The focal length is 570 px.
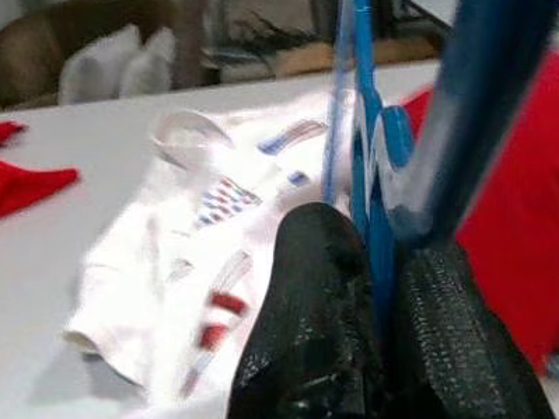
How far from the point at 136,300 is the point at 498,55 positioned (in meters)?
0.298

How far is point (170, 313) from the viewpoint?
0.955ft

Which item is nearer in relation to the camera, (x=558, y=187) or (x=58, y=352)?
(x=558, y=187)

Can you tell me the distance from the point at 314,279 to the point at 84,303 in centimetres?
30.2

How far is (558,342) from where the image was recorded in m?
0.222

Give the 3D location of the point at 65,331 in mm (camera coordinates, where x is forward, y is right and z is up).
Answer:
(316, -114, -64)

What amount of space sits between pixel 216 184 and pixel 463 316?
334mm

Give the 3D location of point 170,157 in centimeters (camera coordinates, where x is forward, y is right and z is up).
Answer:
(44.8, -8.4, 4.1)

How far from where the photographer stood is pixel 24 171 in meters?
0.516

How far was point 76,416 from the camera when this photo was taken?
0.925 feet

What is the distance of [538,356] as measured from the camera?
0.216 metres

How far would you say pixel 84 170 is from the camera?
0.565m

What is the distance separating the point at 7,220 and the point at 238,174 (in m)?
0.220

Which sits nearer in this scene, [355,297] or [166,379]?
[355,297]

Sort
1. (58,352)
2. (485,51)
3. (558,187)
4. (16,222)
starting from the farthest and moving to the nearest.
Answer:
(16,222)
(58,352)
(558,187)
(485,51)

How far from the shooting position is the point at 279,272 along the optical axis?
0.248 ft

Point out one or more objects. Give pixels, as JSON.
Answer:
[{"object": "hanger", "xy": [363, 157]}]

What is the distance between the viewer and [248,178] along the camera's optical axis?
0.386 meters
